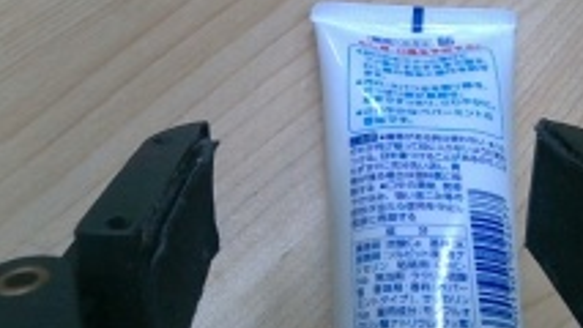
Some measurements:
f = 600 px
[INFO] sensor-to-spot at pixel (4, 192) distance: 17.4 centimeters
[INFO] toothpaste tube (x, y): (422, 214)
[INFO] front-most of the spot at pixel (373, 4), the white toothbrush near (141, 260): Not visible
